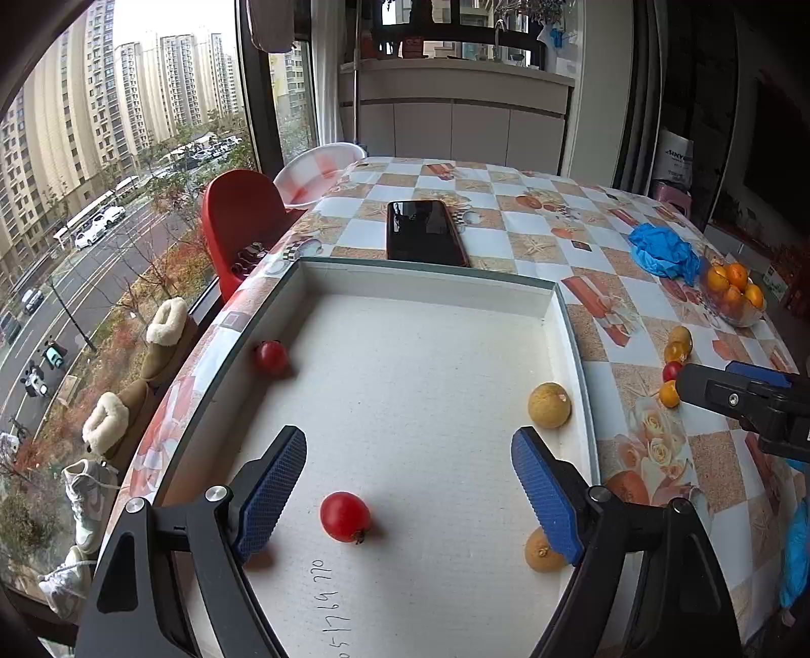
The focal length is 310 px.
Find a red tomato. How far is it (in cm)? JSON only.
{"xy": [344, 515], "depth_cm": 12.1}
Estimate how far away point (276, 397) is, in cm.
19.0
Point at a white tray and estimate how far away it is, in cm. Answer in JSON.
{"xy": [420, 366], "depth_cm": 20.8}
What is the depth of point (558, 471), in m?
0.082
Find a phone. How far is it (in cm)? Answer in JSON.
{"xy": [420, 234], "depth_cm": 32.0}
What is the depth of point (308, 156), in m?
1.094
